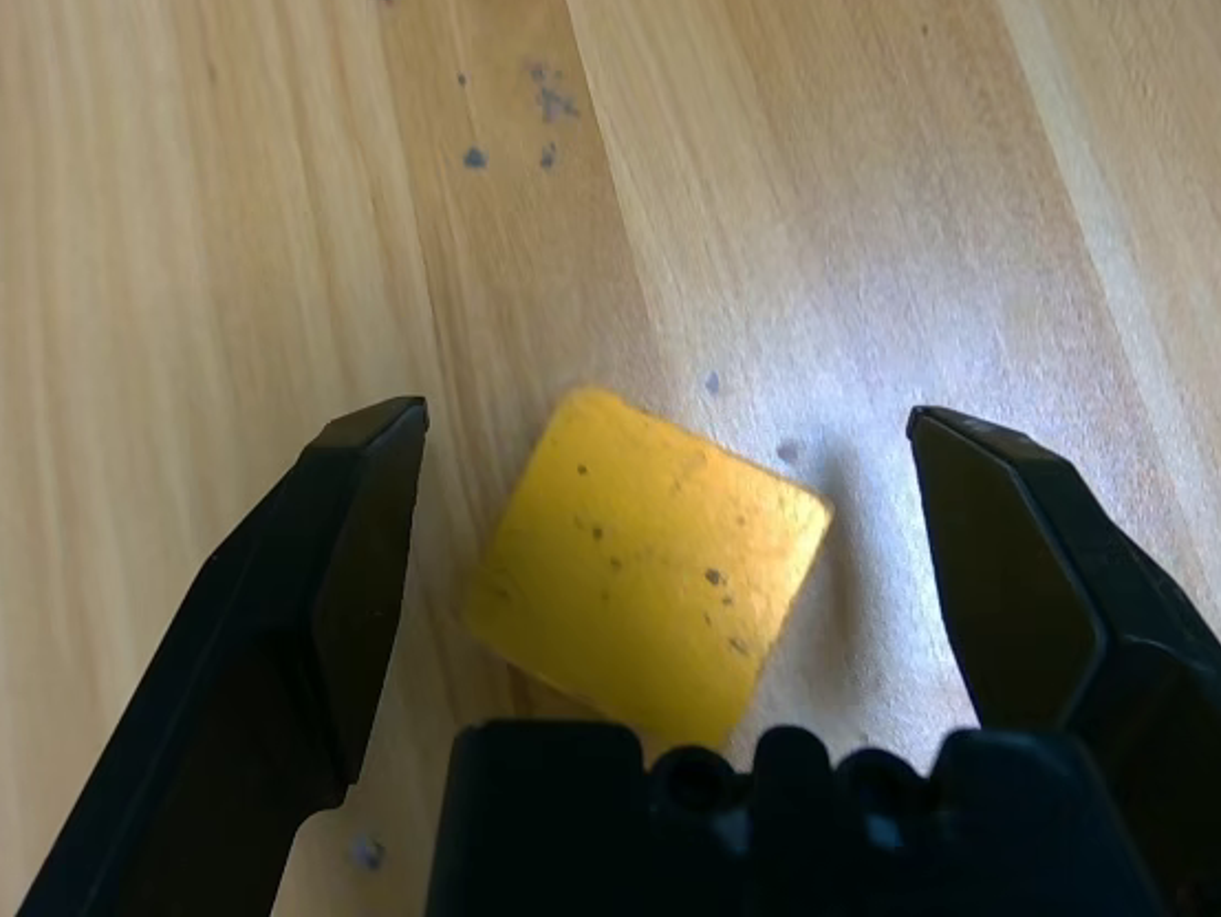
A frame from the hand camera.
> Can you tell how far the yellow block at pixel (649,558) is from the camera, in centimeters? Tell me briefly.
Roughly 11.4 centimeters from the viewpoint.
> Does the yellow block at pixel (649,558) surpass 9 centimeters in width? True or false?
False
